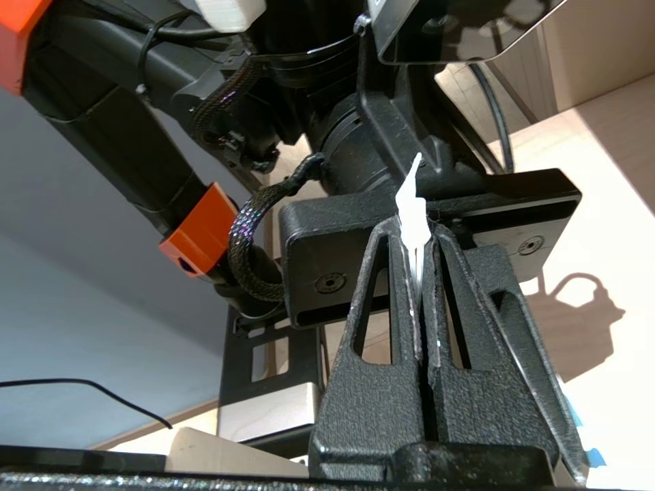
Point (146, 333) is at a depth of 124cm.
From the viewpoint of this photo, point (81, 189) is 95cm away.
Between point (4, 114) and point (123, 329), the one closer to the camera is point (4, 114).
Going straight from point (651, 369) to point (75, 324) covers 124cm.
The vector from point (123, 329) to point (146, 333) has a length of 6cm.
